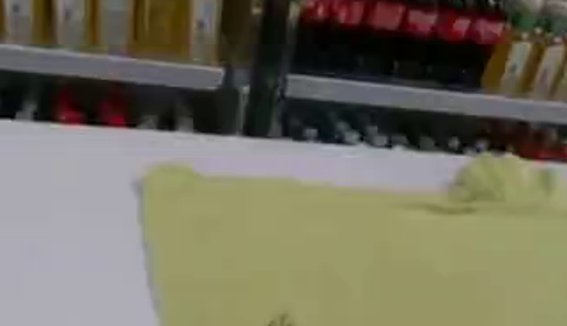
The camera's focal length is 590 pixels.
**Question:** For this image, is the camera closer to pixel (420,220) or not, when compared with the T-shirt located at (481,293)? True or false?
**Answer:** false

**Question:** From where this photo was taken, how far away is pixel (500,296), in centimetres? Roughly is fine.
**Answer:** 38 centimetres

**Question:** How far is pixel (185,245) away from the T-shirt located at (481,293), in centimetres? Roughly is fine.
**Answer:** 19 centimetres

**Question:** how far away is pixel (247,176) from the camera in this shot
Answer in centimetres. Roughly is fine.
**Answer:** 47 centimetres

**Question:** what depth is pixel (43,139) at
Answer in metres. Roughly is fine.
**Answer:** 0.46 metres

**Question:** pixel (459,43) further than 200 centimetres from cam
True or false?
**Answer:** false

